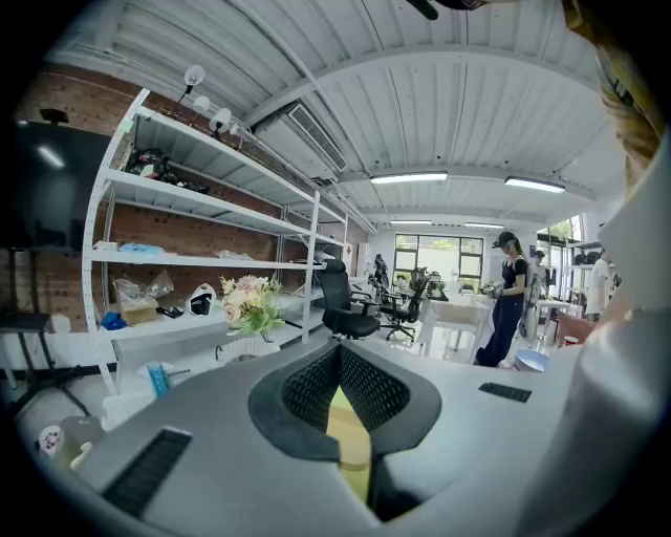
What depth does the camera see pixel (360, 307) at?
The camera is 2.50 m from pixel (360, 307).
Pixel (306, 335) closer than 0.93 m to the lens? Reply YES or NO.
NO
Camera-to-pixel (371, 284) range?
Estimated at 3.89 m.
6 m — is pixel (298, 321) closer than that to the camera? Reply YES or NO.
YES
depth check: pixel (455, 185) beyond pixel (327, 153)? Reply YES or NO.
YES
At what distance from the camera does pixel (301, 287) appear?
I'd say 2.14 m.
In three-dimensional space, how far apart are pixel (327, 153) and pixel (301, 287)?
Best guess: 2.02 m.
